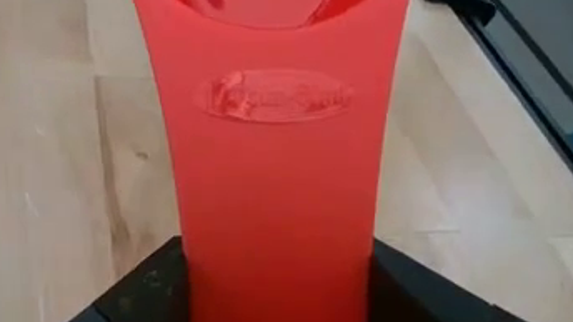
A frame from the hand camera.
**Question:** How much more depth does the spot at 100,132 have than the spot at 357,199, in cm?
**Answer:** 9.8 cm

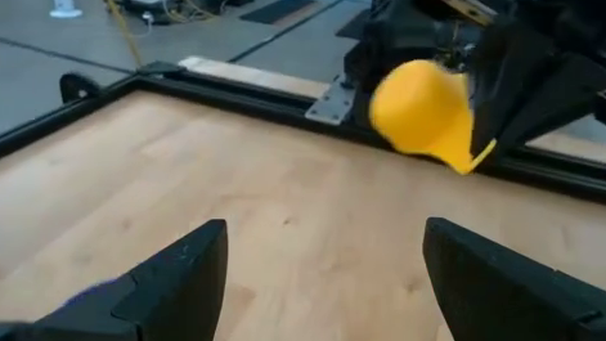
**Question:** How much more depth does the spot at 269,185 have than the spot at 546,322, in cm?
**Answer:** 39.5 cm

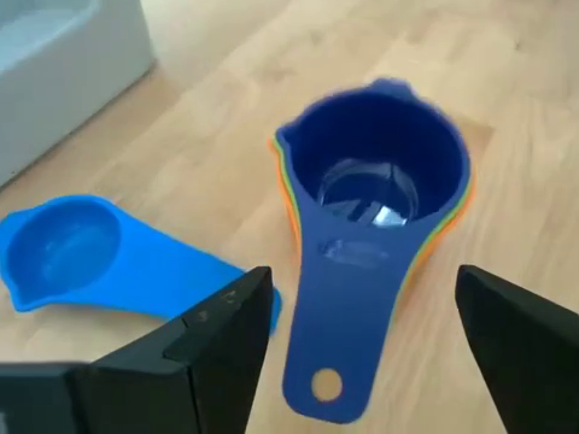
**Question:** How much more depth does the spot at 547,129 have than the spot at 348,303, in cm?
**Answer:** 10.8 cm

